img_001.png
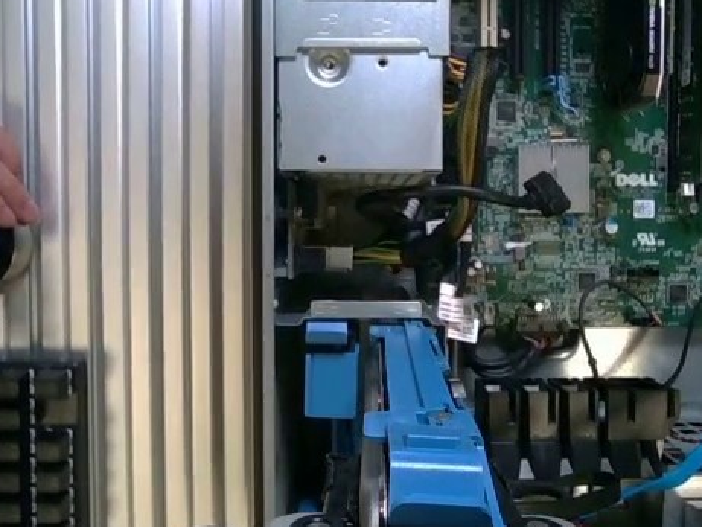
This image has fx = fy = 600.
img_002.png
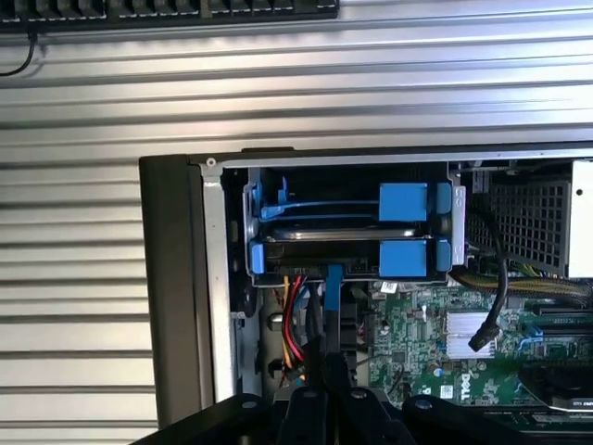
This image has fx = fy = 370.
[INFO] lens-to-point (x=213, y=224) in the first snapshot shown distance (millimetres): 400
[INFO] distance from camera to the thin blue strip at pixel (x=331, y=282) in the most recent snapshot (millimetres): 202
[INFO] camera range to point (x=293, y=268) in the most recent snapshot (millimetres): 203
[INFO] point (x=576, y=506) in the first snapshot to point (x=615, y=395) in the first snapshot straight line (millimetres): 94
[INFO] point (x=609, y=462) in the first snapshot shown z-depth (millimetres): 303
